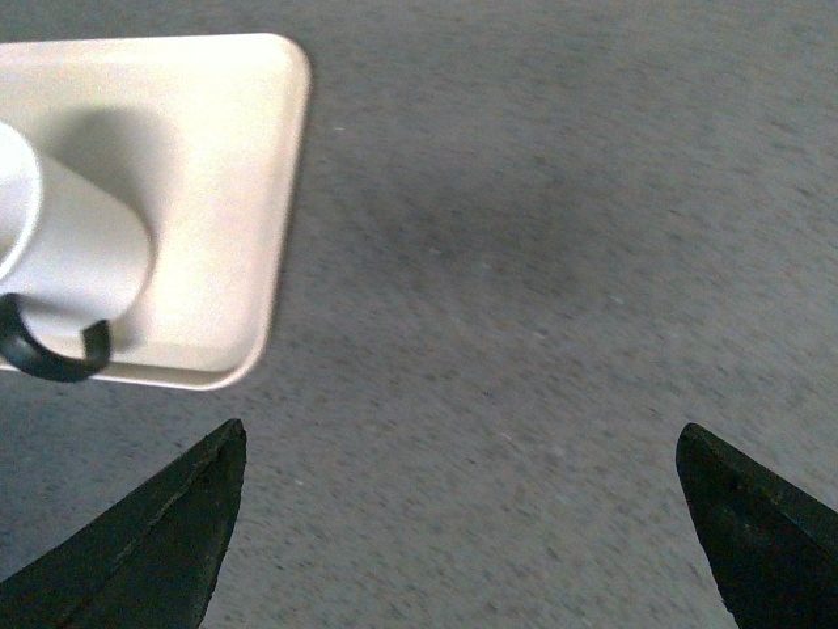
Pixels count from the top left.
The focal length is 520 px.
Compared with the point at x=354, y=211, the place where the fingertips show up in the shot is lower.
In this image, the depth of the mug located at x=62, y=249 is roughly 24.2 cm.
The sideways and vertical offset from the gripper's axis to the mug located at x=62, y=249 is 17.6 cm left and 2.3 cm down.
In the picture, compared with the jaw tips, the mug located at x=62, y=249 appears higher.
